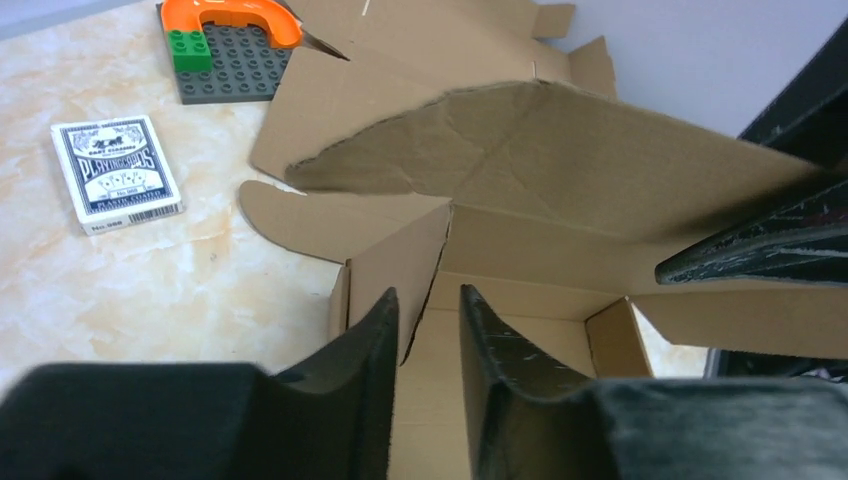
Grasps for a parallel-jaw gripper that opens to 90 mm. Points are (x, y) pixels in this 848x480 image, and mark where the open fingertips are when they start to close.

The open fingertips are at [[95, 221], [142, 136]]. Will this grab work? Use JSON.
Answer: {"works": false, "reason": "too_narrow"}

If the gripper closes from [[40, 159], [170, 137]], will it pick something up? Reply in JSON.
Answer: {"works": true}

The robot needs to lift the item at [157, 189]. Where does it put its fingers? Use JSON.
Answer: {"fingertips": [[51, 189], [181, 164]]}

